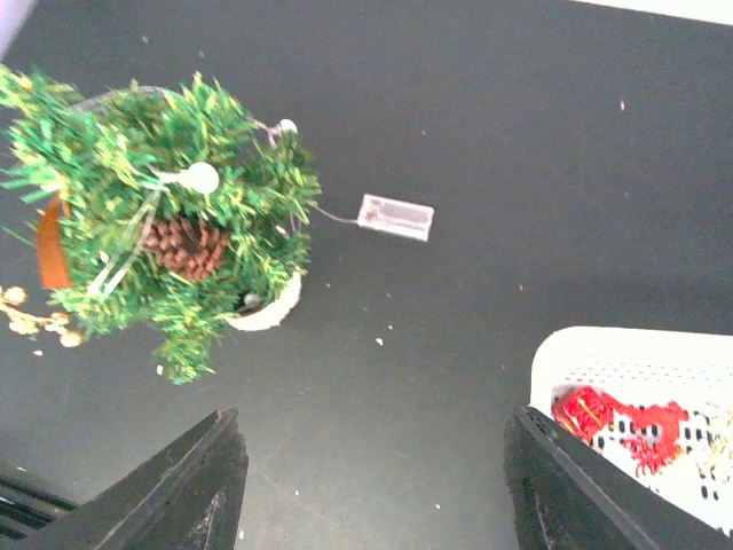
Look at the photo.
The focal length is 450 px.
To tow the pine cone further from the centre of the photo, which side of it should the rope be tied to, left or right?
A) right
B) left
B) left
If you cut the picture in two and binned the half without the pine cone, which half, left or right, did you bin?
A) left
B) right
B) right
